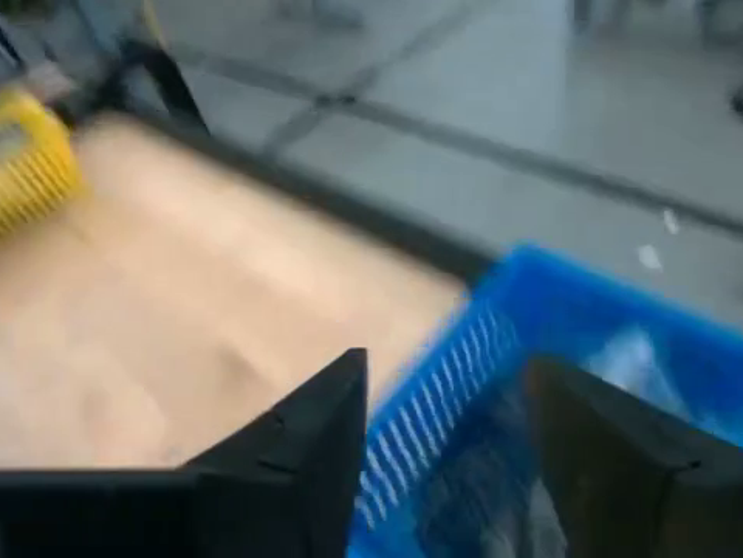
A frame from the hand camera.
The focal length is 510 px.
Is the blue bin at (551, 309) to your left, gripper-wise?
No
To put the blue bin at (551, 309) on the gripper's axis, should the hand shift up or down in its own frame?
Move the gripper down.
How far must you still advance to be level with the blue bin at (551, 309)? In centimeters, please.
Still 11.3 cm.
